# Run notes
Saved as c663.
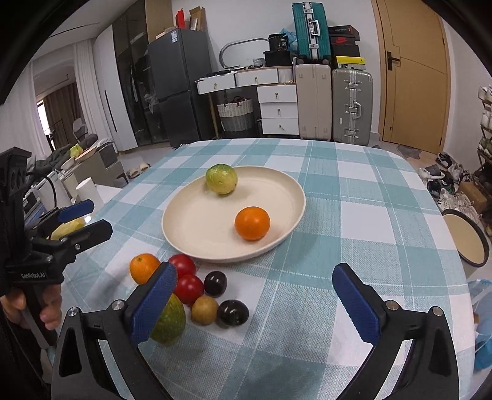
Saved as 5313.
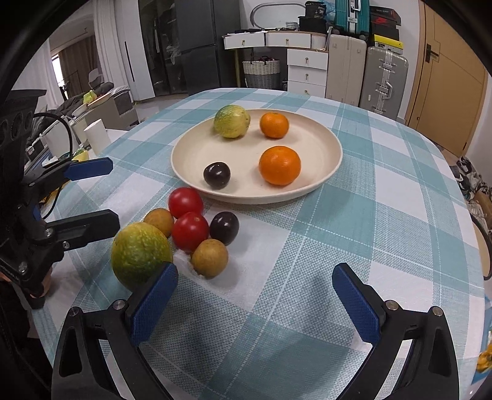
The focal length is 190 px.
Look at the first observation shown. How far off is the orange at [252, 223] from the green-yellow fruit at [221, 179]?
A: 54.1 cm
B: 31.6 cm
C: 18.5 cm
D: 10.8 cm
D

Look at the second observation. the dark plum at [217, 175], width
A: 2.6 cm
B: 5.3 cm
A

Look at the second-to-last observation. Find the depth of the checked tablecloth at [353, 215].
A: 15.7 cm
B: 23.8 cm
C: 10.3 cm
B

